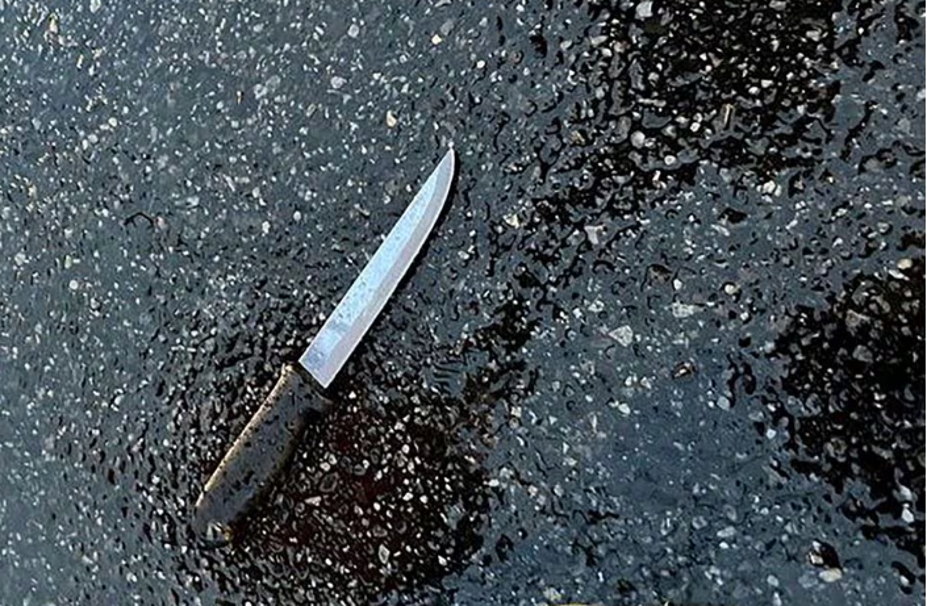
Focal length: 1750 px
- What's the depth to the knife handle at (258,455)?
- 109.0 cm
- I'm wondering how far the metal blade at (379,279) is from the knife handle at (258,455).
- 13.4 cm
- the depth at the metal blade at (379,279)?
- 107.2 cm
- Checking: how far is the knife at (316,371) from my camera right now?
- 108.1 cm
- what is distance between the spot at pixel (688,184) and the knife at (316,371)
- 25.4 cm
